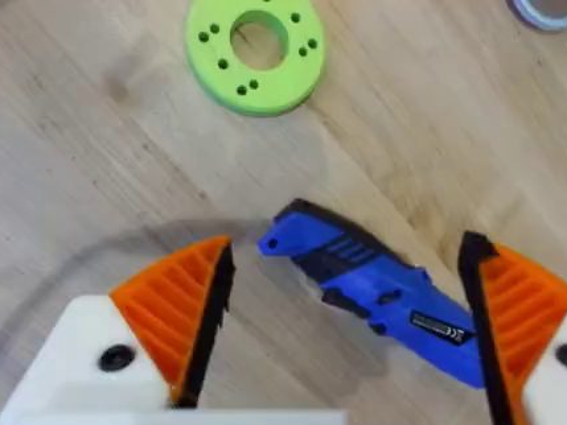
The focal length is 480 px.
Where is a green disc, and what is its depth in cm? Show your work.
Pixel: (261, 93)
Edge pixels: (189, 57), (324, 57)
Apparent size = 324 - 189 = 135 px
True size ≈ 8.5 cm
Distance = focal length × true size / apparent size = 480 × 8.5 / 135 = 30.2 cm
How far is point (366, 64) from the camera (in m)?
0.348
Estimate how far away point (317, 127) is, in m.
0.338
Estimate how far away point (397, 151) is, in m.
0.358
